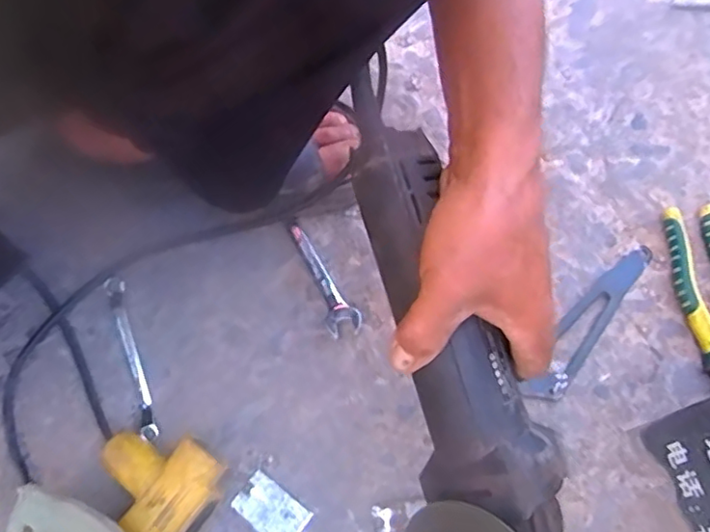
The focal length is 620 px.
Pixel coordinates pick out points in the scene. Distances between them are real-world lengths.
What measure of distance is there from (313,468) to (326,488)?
0.018m

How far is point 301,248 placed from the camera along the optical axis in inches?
21.01

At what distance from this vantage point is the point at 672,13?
613mm

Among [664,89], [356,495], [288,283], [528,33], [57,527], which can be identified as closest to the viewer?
[528,33]

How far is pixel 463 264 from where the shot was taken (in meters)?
0.306

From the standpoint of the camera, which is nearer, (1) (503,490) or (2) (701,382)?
(1) (503,490)

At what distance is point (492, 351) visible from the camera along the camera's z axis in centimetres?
35.2

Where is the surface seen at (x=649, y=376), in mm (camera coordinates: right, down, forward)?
(239, 90, 506)

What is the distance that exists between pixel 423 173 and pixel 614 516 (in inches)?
12.02

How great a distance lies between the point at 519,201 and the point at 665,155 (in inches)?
13.05

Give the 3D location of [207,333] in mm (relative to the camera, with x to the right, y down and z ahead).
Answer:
(-120, 55, 507)

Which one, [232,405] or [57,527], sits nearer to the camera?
[57,527]

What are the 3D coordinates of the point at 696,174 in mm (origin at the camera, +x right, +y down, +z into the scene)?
(308, -82, 561)

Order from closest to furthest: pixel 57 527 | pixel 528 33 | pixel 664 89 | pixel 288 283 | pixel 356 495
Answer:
pixel 528 33, pixel 57 527, pixel 356 495, pixel 288 283, pixel 664 89

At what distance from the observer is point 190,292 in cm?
51.6

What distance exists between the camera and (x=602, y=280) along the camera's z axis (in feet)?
1.739

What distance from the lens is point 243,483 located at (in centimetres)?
47.6

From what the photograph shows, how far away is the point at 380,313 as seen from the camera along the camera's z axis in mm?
524

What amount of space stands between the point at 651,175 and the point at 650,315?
0.133 meters

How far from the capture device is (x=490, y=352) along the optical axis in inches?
13.83

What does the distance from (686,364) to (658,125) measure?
0.223 meters

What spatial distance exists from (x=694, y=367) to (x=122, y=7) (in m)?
0.497

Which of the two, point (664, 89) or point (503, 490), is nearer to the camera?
point (503, 490)
